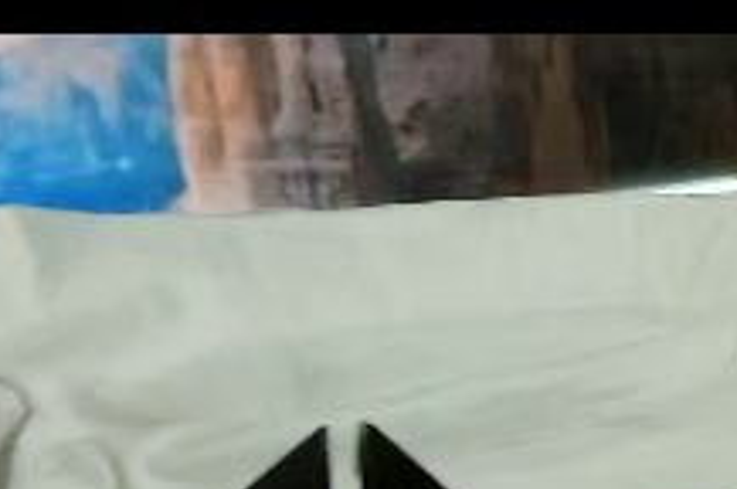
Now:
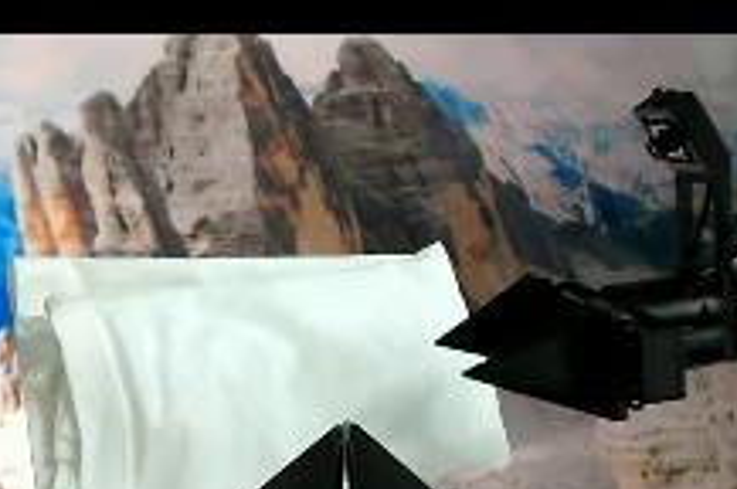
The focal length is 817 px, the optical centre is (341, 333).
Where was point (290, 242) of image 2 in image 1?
[529, 152]
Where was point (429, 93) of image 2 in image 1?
out of view
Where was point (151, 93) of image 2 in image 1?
out of view
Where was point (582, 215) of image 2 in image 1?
out of view
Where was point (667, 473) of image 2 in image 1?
out of view
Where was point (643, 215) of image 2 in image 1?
out of view
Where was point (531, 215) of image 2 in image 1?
out of view
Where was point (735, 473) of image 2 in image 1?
out of view
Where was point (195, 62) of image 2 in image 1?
out of view
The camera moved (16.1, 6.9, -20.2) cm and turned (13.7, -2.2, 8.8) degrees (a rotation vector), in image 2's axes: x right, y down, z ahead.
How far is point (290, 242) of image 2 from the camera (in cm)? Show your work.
Same point in image 1: (529, 152)
Lens distortion: small
With the camera's turn undone = (529, 152) rotated by (-13.7, 2.2, -8.8) degrees = (542, 320)
Parallax in x = 542 - 290 = 252 px
Pixels from centre = 542 - 341 = 201 px
Depth = (focal length * move right - pixels from centre * move ahead) / parallax = (817 * 16.1 - 201 * (-20.2)) / 252 = (13153.7 - (-4060.2)) / 252 = 17213.9 / 252 = 68.3 cm
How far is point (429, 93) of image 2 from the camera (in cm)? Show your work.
Same point in image 1: out of view, so can't triangulate
Depth ≈ 81.9 cm
